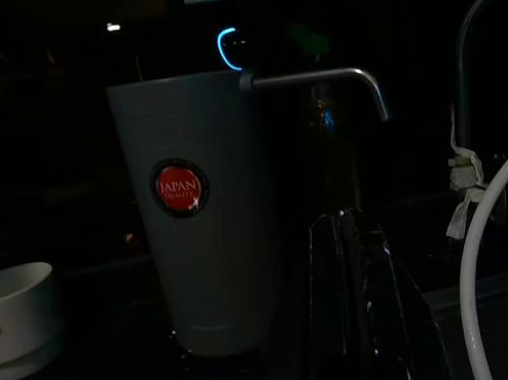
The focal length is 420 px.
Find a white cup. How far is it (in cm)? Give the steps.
Location: (21, 321)
Opposite edges: (21, 265), (21, 378)
Span in the image = 378 - 265 = 113 px
Real span ~ 10.6 cm
Distance from the camera = focal length * real span / span in the image = 420 * 10.6 / 113 = 39.4 cm
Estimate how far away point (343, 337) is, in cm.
6.6
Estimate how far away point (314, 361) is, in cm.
6.4
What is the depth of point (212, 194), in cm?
32.7
